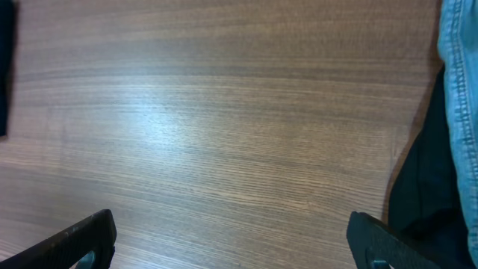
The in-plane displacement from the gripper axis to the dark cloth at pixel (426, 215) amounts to 17.3 cm to the right and 8.9 cm down.
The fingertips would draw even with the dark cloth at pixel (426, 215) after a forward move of 9.9 cm.
